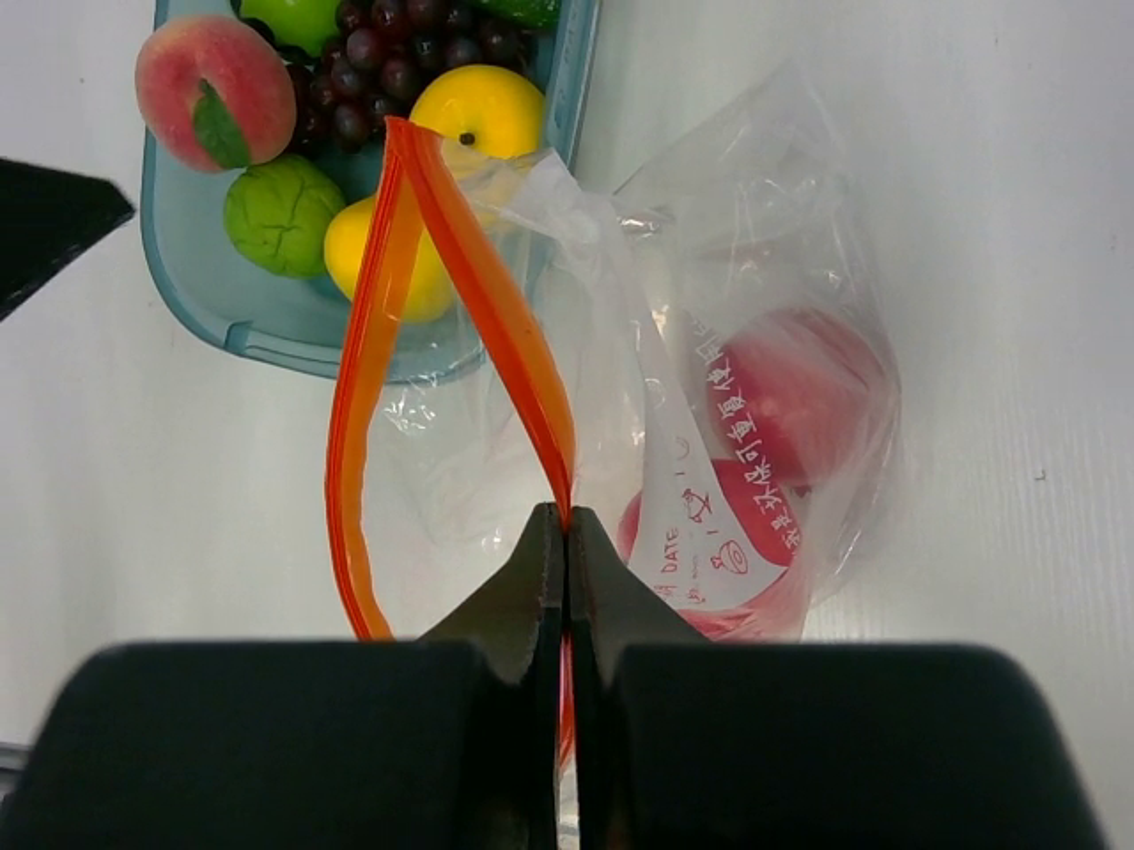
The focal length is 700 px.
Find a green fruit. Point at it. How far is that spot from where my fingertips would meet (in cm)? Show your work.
Where the fingertips would meet: at (565, 523), depth: about 14.9 cm
Green fruit: at (280, 204), depth: about 37.9 cm
Forward = object depth - fingertip depth = 37.9 - 14.9 = 23.0 cm
Right of the fingertips: about -16.0 cm
Down from the fingertips: about -14.5 cm
Straight-line distance = sqrt(forward^2 + right^2 + down^2) = sqrt(23.0^2 + (-16.0)^2 + (-14.5)^2) = 31.5 cm
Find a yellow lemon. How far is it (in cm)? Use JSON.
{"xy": [337, 247], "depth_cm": 35.9}
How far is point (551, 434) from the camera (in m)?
0.130
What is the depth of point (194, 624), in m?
0.503
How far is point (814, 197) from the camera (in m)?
0.344
